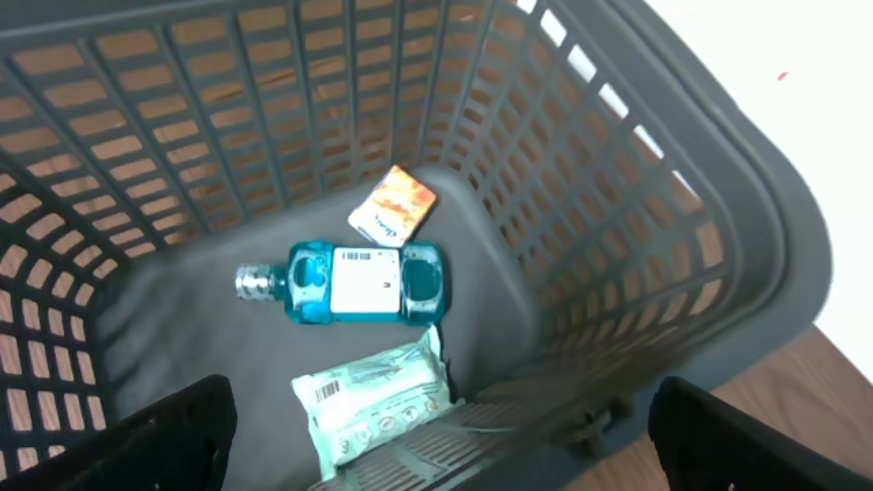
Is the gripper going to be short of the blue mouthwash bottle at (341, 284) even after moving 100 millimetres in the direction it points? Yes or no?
yes
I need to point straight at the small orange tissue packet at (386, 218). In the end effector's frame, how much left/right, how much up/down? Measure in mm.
Move 50 millimetres to the left and 88 millimetres down.
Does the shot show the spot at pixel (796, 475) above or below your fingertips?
The spot at pixel (796, 475) appears below the fingertips in the shot.
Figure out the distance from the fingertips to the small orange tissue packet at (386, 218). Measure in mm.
I estimate 329 millimetres.
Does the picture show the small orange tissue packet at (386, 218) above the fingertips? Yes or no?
Yes.
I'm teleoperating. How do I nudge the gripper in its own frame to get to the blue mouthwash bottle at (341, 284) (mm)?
In the tool frame, the offset from the fingertips to the blue mouthwash bottle at (341, 284) is 83 millimetres to the left, 121 millimetres down and 251 millimetres forward.
